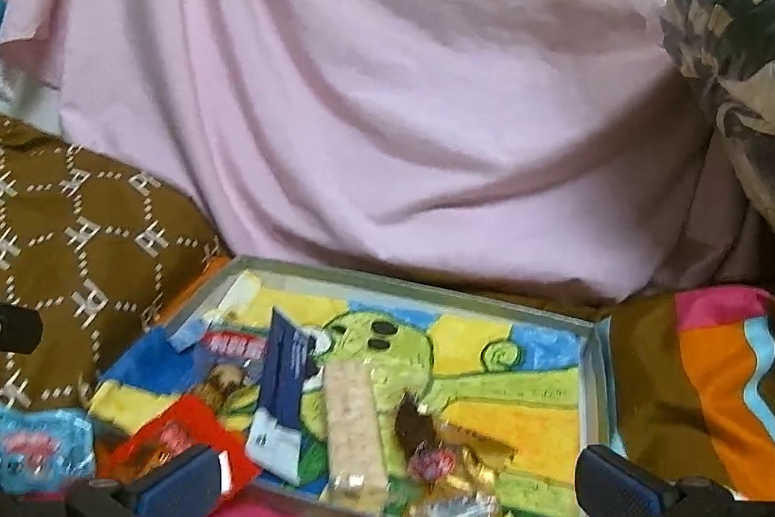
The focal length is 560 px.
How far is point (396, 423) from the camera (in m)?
0.392
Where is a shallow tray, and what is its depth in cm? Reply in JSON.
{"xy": [601, 395], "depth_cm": 40.9}
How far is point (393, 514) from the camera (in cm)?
32.8
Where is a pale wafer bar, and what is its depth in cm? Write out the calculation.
Position in the image: (351, 425)
Endpoints: (327, 435), (380, 434)
Apparent size = √((380 - 327)² + (435 - 434)²) = 53 px
Real size ≈ 3.4 cm
Distance = focal length × real size / apparent size = 560 × 3.4 / 53 = 35.9 cm
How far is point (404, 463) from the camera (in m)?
0.357
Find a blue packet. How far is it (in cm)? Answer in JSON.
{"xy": [286, 387], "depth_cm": 40.7}
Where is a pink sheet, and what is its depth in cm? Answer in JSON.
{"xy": [395, 58], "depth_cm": 54.3}
